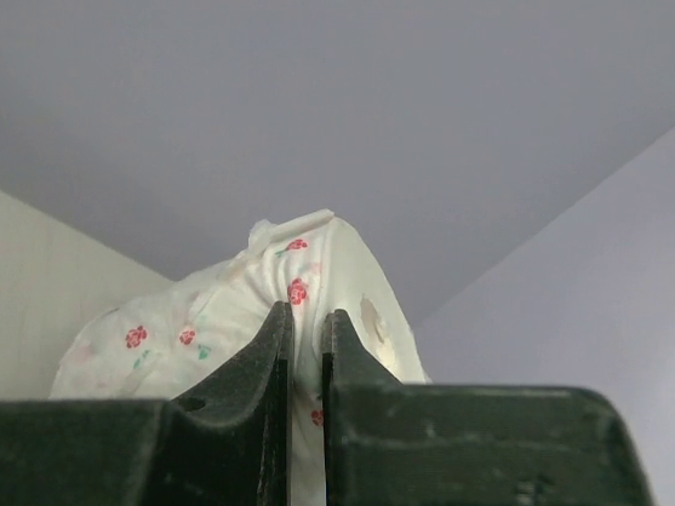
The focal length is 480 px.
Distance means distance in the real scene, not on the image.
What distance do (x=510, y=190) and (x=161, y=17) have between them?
0.419m

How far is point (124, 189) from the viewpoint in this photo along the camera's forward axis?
15.48 inches

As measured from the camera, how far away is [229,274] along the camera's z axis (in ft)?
0.561

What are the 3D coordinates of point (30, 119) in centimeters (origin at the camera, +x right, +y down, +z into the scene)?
(-21.7, -9.5, 33.3)

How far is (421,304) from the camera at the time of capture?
0.654 m

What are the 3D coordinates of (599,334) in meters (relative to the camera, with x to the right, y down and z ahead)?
(0.298, 0.093, 0.539)

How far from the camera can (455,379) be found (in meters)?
0.607

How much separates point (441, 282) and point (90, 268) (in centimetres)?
44.2

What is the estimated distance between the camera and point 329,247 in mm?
167

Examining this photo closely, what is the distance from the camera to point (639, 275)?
0.545 meters

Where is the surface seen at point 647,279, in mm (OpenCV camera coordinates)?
(353, 30, 539)

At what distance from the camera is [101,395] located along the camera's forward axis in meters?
0.166

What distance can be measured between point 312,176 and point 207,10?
0.171 m

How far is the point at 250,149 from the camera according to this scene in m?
0.417

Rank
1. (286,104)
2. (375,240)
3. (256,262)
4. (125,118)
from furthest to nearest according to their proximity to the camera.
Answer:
(375,240), (286,104), (125,118), (256,262)

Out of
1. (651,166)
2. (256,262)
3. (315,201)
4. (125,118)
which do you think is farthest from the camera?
(651,166)

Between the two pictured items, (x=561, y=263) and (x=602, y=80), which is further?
(x=561, y=263)

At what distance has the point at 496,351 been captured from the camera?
59.5cm

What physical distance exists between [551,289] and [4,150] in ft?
1.905

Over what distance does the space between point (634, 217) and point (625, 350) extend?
0.170 meters

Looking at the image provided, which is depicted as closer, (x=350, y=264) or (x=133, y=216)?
(x=350, y=264)

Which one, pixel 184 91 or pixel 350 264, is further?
pixel 184 91

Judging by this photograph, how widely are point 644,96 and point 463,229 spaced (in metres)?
0.251
